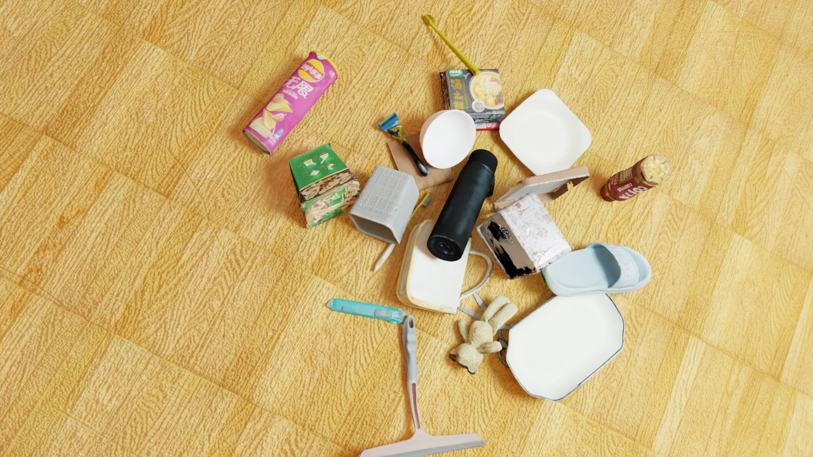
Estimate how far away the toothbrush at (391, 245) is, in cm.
112.6
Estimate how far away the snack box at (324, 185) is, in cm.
107.6
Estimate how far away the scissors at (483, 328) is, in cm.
112.3
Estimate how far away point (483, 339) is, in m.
1.054
